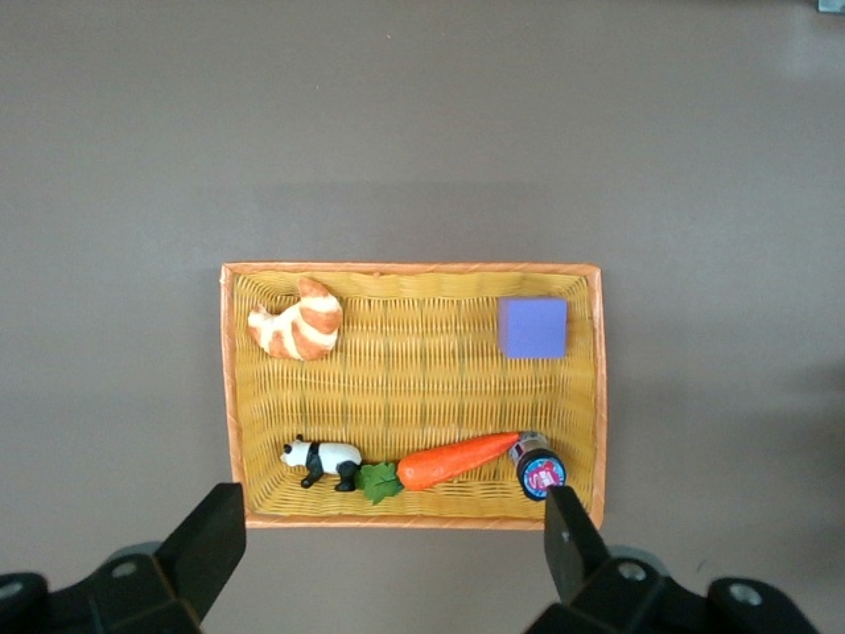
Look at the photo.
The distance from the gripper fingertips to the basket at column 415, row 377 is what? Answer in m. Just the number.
0.434

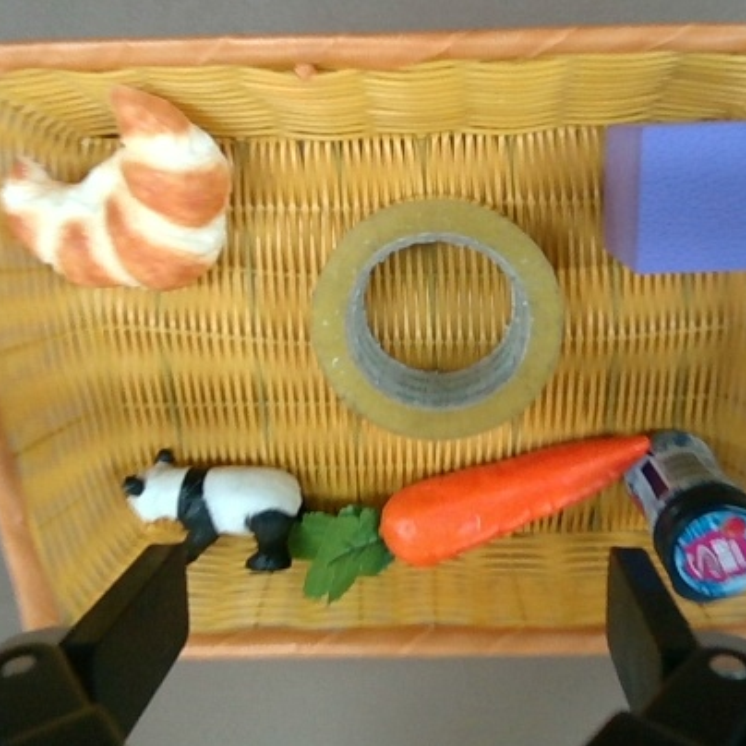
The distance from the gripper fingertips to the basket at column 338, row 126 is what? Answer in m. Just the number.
0.238

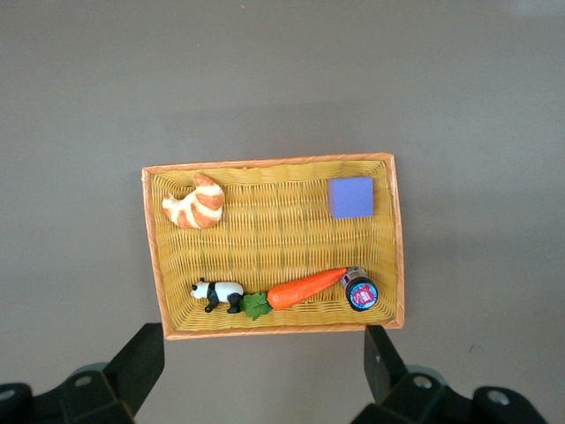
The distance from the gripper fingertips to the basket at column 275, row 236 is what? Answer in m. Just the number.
0.440

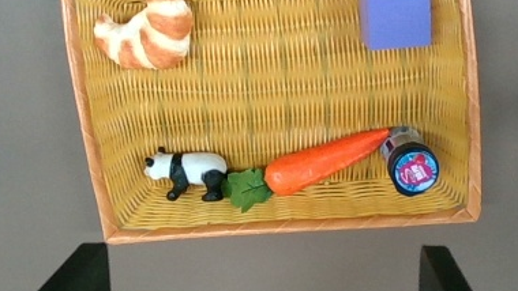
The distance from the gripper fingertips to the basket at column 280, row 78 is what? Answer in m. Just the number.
0.427

